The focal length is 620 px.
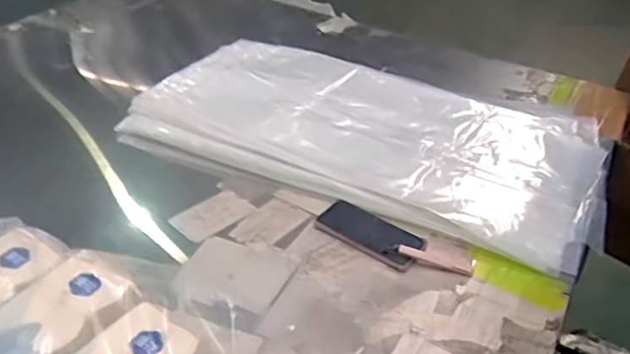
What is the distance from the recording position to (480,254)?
3.027ft

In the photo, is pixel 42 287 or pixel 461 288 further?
pixel 461 288

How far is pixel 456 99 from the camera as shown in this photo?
130.0 centimetres

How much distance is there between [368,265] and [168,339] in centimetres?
36.8

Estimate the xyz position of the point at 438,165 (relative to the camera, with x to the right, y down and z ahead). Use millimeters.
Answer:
(218, -20, 1108)

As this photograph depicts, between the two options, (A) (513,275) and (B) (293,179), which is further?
(B) (293,179)

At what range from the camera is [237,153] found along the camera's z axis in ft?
3.588

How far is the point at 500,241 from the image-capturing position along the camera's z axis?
968mm

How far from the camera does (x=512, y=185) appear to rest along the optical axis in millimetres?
1088

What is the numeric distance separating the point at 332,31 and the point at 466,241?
2.877ft

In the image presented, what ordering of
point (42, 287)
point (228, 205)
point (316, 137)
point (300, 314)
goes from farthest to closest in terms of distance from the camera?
1. point (316, 137)
2. point (228, 205)
3. point (300, 314)
4. point (42, 287)

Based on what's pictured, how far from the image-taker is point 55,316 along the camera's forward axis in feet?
2.102

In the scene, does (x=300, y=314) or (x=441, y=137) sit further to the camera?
(x=441, y=137)

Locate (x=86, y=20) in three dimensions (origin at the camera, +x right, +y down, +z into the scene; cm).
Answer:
(-58.0, -39.7, 157.8)

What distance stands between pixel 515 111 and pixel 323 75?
40.2 cm

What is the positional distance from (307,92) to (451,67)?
0.414m

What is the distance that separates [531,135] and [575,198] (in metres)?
0.181

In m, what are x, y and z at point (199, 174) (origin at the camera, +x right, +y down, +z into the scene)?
(-0.202, -0.004, 1.087)

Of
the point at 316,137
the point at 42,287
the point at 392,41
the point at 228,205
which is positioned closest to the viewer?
the point at 42,287

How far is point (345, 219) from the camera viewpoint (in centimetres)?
98.4

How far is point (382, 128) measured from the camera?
1.221 m

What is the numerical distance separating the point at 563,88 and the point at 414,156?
20.48 inches

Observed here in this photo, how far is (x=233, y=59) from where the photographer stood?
1.358 meters
